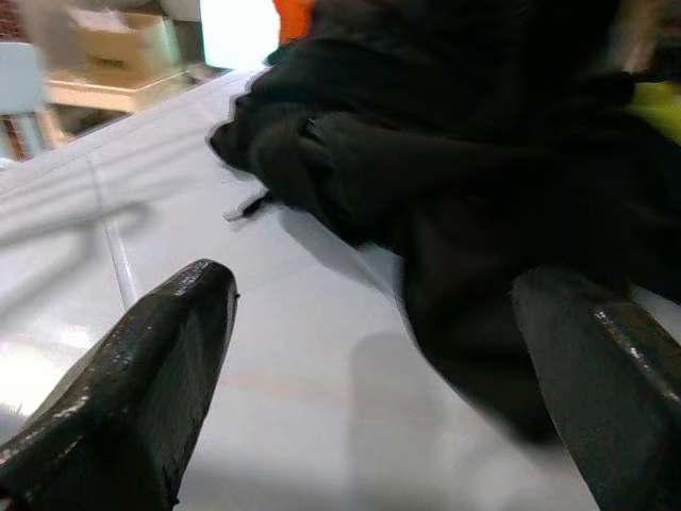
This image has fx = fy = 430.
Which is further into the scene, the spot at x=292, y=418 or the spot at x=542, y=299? the spot at x=292, y=418
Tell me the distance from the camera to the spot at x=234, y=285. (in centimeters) 10.3 cm
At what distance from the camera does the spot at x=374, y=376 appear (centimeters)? 18.2 cm
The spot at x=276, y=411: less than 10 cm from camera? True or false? false
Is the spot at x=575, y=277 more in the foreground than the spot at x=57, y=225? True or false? true
